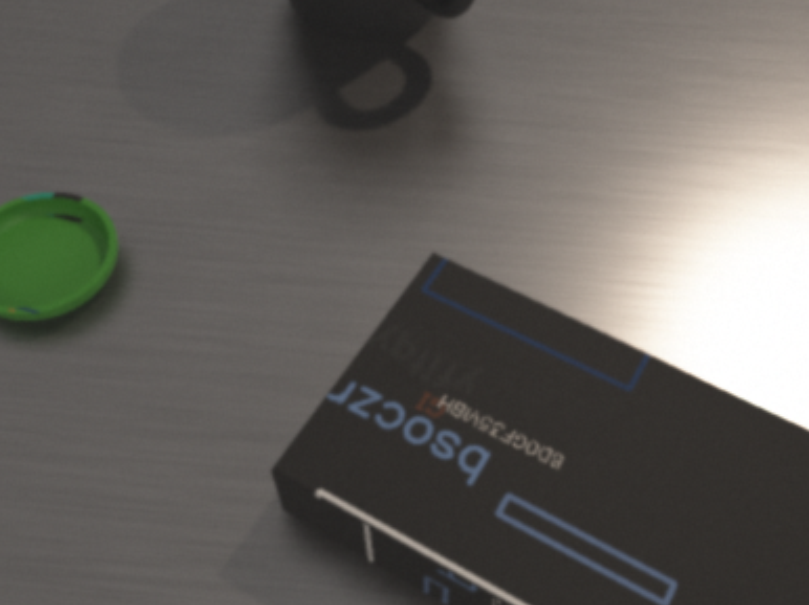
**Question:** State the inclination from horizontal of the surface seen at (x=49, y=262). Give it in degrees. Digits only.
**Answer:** 0

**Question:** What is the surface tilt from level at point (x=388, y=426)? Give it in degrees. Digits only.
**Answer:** 0

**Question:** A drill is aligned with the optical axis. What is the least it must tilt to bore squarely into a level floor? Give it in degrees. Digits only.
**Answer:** 35

